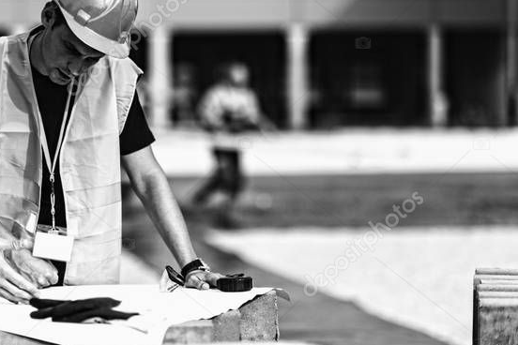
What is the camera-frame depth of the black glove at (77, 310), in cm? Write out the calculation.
Edges: (30, 314), (138, 313)
Physical size across the view ≈ 25.8 cm
Size in pixels = sqrt((138 - 30)^2 + (314 - 313)^2) = 108 px
Focal length ≈ 1540 px
Depth = focal length * physical size / size in pixels = 1540 * 25.8 / 108 = 367.9 cm
